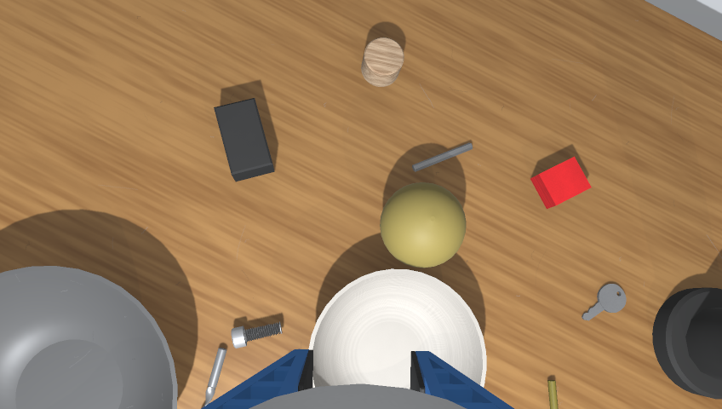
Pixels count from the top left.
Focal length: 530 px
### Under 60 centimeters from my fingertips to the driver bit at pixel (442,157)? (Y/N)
Y.

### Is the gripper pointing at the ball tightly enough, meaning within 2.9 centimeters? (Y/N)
N.

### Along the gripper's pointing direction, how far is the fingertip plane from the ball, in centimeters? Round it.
23 centimeters ahead.

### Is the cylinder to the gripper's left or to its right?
The cylinder? right.

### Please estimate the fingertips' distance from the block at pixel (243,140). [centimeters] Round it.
approx 30 centimeters

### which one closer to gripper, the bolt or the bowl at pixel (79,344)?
Pretty sure it's the bolt.

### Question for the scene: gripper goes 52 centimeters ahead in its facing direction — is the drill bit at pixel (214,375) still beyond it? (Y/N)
N.

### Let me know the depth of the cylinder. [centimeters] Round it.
The cylinder sits about 44 centimeters away.

